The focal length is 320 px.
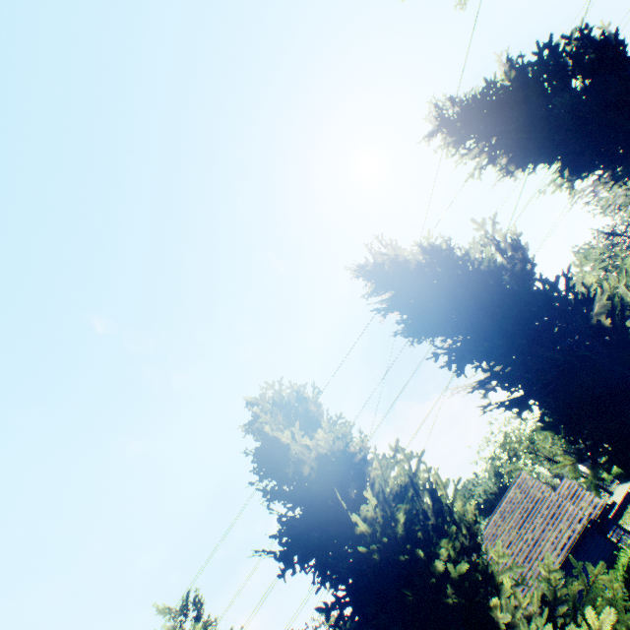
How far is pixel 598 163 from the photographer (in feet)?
24.6

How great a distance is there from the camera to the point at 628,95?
7156 millimetres

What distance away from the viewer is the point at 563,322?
612cm

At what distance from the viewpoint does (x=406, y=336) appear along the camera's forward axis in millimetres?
8273

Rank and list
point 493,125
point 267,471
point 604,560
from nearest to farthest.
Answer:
1. point 267,471
2. point 493,125
3. point 604,560

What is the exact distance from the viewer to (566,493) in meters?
21.2

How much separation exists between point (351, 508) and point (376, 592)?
5.74ft

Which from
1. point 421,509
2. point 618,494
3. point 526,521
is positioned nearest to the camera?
point 421,509

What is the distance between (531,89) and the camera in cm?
793

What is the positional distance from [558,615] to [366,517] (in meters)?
3.04

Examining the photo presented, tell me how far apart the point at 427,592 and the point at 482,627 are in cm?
87

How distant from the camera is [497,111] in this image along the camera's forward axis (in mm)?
8508

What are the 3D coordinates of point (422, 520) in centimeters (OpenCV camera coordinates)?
(220, 419, 644)

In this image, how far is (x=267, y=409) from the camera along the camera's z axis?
9.75 meters

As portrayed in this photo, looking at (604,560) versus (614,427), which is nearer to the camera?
(614,427)

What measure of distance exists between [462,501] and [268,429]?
467 centimetres

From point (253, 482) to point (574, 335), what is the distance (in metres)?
7.97

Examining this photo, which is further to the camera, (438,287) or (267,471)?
(267,471)

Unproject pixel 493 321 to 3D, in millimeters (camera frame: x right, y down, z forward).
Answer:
(3361, 120, 5926)

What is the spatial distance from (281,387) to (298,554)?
368cm

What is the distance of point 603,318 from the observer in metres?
5.75

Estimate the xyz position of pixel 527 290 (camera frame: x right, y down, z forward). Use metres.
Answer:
(3.87, -0.44, 5.75)

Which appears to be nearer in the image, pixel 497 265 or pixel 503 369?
pixel 503 369
